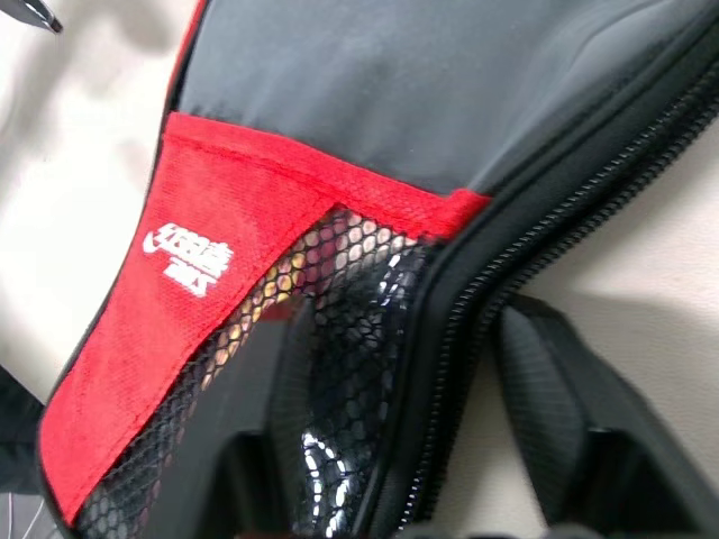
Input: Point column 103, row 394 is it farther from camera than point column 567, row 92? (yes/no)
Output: yes
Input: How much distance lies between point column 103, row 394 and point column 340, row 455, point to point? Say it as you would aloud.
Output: eight centimetres
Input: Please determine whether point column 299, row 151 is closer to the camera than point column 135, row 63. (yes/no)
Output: yes
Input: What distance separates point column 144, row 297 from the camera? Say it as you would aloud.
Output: thirteen centimetres
